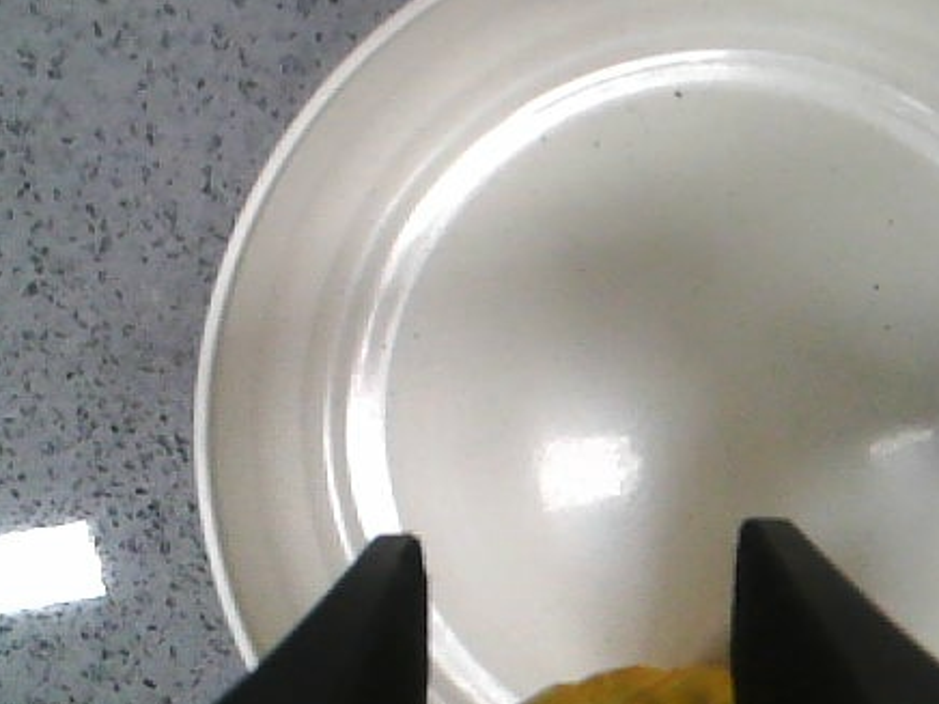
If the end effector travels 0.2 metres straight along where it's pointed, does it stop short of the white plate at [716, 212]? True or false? False
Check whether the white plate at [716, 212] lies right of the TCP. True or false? True
